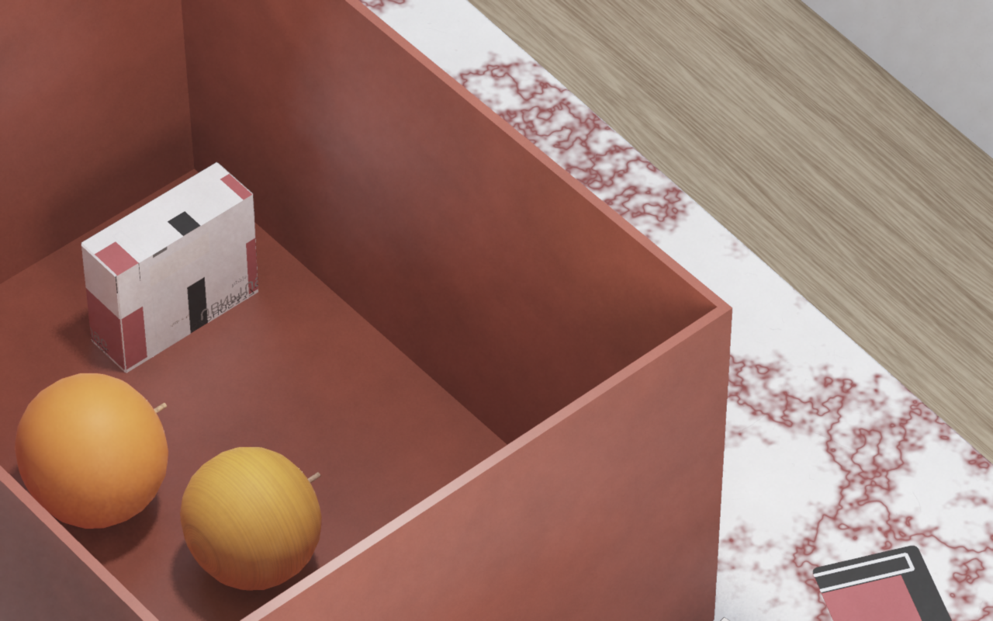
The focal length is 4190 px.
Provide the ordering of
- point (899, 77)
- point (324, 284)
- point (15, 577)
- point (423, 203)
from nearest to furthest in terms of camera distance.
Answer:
point (15, 577)
point (423, 203)
point (324, 284)
point (899, 77)

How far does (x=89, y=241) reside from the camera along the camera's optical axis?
2.053 meters

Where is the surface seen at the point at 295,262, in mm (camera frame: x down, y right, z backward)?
(-24, -103, -2141)

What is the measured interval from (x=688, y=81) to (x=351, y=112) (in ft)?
5.184

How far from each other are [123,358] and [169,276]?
0.162 ft

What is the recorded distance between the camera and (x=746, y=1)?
363.7 centimetres

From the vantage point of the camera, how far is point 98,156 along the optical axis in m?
2.126

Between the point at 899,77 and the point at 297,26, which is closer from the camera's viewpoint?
the point at 297,26

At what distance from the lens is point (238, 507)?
1951 mm

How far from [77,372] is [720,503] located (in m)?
0.359

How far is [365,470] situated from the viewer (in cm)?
204.8

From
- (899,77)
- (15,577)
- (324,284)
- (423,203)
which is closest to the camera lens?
(15,577)

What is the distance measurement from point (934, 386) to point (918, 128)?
0.289m

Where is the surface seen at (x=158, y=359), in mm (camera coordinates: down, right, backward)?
(25, -169, -2097)

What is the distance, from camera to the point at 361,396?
6.825ft

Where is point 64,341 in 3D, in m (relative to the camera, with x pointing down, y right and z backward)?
(0.016, -0.217, -2.105)

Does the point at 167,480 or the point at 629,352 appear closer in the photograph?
the point at 629,352

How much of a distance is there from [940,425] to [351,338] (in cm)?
29.8

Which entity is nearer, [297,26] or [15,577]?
[15,577]

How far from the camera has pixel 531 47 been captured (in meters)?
3.598

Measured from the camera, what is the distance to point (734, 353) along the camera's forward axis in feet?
6.900

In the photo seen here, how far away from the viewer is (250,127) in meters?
2.108

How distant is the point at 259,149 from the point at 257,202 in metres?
0.043
